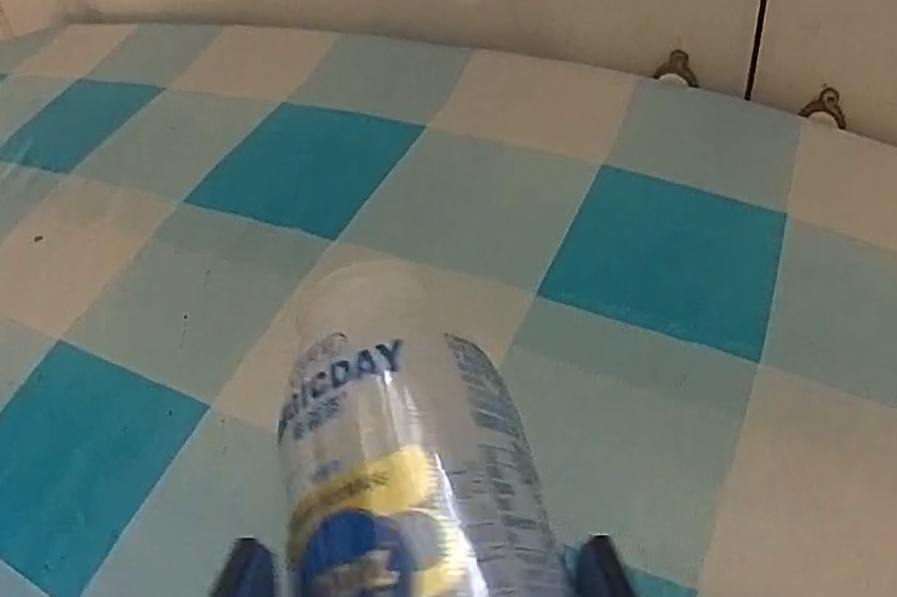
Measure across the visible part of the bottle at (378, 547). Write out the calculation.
Actual size ≈ 3.9 cm
Edge pixels: (288, 565), (545, 515)
Apparent size = √((545 − 288)² + (565 − 515)²) = 262 px
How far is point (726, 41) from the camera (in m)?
0.21
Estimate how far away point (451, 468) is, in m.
0.11
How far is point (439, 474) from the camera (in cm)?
10.6
